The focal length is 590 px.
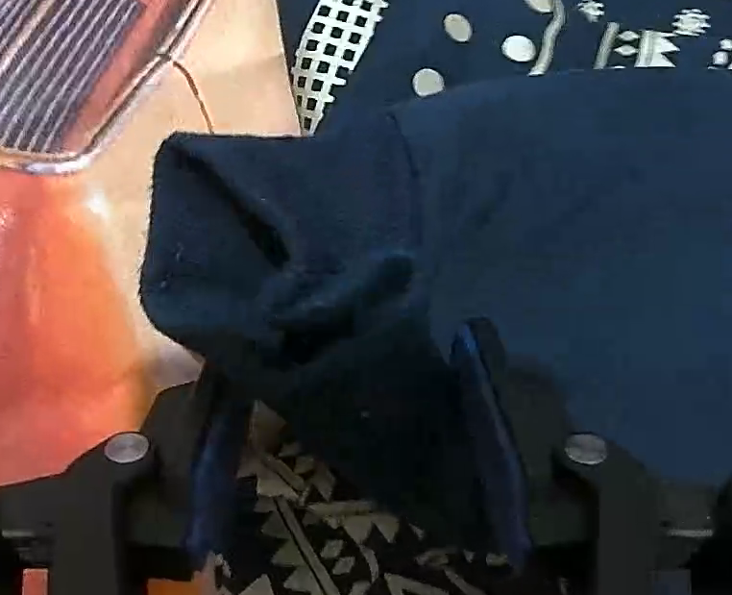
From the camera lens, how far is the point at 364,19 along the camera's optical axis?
0.146 m

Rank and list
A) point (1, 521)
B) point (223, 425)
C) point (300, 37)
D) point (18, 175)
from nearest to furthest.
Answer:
point (1, 521) → point (223, 425) → point (18, 175) → point (300, 37)

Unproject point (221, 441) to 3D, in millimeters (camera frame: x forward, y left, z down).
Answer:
(89, 22, 23)

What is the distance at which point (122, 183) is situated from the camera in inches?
4.93

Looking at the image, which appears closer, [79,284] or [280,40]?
[79,284]

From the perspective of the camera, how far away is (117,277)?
12.5 centimetres

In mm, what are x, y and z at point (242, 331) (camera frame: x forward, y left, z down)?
(94, 20, 6)

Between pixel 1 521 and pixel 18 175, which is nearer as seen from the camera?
pixel 1 521

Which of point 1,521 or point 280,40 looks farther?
point 280,40

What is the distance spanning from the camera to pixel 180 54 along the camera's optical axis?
0.133 meters

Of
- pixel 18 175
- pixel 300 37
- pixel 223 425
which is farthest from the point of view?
pixel 300 37

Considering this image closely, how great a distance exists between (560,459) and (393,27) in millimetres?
118

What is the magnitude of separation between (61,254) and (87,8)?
2.47 inches

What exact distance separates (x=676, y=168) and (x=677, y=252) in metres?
0.021

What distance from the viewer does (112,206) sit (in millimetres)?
124

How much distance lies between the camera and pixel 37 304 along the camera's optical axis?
11.7 cm

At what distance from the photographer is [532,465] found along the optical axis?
8.2 centimetres

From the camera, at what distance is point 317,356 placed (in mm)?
98

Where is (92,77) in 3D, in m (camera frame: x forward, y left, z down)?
(0.123, 0.066, -0.050)

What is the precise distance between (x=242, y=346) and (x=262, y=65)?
0.082 meters

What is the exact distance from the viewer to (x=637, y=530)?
67 millimetres

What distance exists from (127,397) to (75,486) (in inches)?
2.25

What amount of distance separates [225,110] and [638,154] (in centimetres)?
10.2
